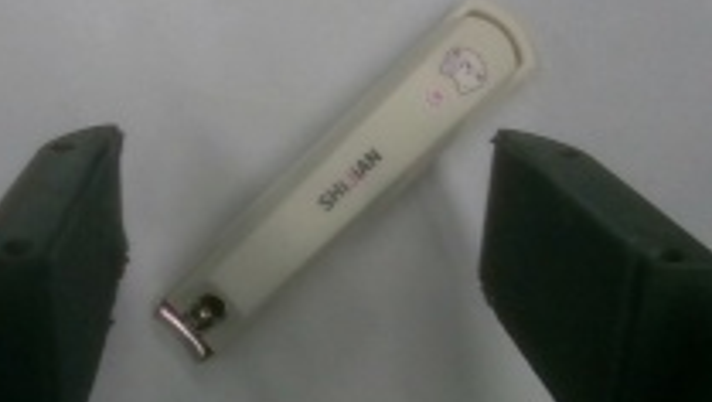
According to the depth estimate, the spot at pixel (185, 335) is 11.0 cm from the camera.
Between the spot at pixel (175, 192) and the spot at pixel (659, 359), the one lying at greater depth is the spot at pixel (175, 192).
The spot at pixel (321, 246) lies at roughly 11.1 cm from the camera.
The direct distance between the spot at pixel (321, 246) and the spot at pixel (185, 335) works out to 2.4 cm.
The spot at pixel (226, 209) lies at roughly 11.9 cm from the camera.
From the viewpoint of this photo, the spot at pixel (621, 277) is 7.5 cm away.
